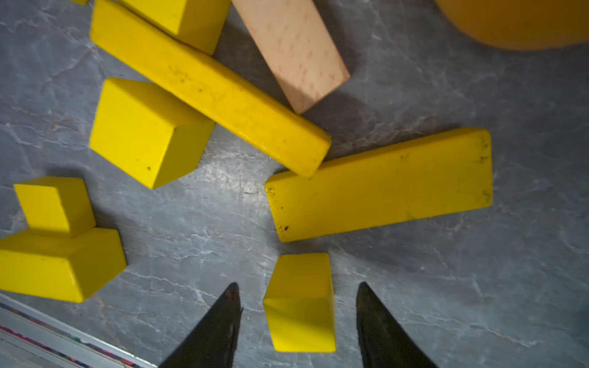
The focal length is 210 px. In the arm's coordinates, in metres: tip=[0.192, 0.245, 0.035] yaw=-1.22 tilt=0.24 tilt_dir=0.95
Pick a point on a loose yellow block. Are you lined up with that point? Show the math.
Loose yellow block: at (299, 306)
Spot straight below the gripper: (296, 296)
Offset right in the image ~ 0.002 m
Offset up in the image ~ 0.000 m
Image right, in the arm's axes = (cos(yaw), sin(yaw)) = (cos(-1.22), sin(-1.22)) = (0.344, -0.939)
Image up, in the arm's axes = (-sin(yaw), cos(yaw)) = (0.939, 0.344)
Move = offset right * image right + offset up * image up = 0.002 * (0.344, -0.939) + 0.000 * (0.939, 0.344) = (0.001, -0.002) m
Goal = tip + move = (0.192, 0.245) + (0.001, -0.002) = (0.193, 0.243) m
Length of the move = sqrt(0.001**2 + (-0.002)**2) = 0.002 m
Lined up (within 0.02 m)? 0.002 < 0.02, so yes
